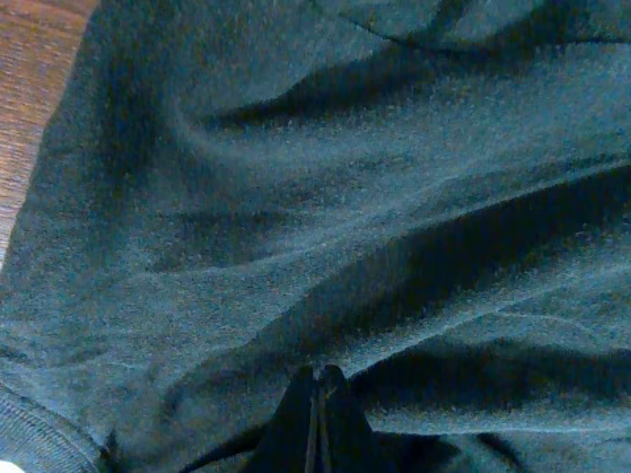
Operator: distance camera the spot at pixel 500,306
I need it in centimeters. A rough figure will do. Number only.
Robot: 12
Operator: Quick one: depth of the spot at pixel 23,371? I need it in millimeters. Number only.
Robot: 130
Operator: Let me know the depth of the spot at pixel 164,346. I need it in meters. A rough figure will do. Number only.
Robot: 0.13
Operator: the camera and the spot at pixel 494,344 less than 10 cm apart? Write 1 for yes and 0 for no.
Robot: 0
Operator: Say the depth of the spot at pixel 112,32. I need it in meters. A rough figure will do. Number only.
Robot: 0.10
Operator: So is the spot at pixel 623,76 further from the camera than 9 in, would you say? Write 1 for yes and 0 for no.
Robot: 0
